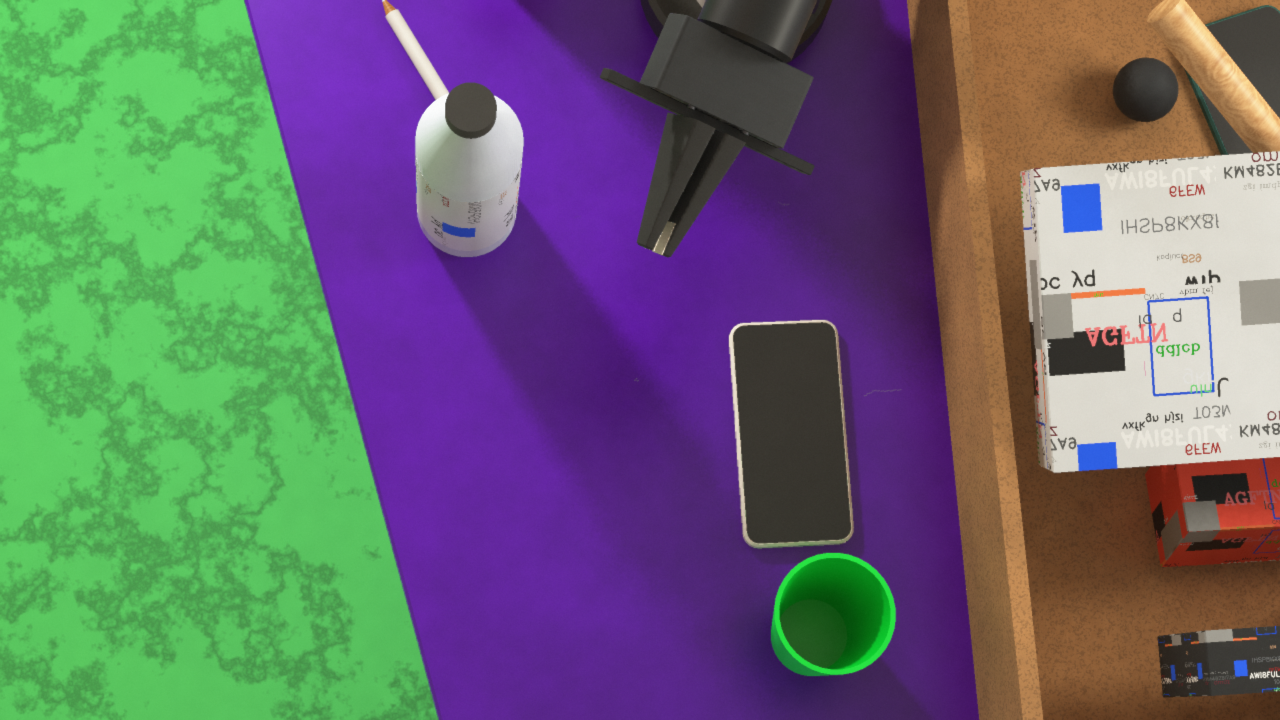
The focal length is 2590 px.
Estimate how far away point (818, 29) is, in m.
1.72
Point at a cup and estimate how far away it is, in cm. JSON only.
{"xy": [832, 616], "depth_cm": 164.5}
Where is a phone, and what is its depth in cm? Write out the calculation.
Position in the image: (790, 434)
Endpoints: (783, 321), (799, 545)
Apparent size = √((799 - 783)² + (545 - 321)²) = 225 px
True size ≈ 14.7 cm
Distance from the camera = focal length · true size / apparent size = 2590 · 14.7 / 225 = 169.2 cm
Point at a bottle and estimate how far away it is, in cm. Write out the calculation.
Position in the image: (468, 170)
Endpoints: (416, 169), (520, 169)
Apparent size = 520 - 416 = 104 px
True size ≈ 6.2 cm
Distance from the camera = focal length · true size / apparent size = 2590 · 6.2 / 104 = 154.4 cm
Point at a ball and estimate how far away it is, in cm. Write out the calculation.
Position in the image: (1145, 89)
Endpoints: (1113, 89), (1178, 89)
Apparent size = 1178 - 1113 = 65 px
True size ≈ 4.2 cm
Distance from the camera = focal length · true size / apparent size = 2590 · 4.2 / 65 = 167.4 cm
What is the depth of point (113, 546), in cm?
246.9
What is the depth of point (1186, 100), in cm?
174.7
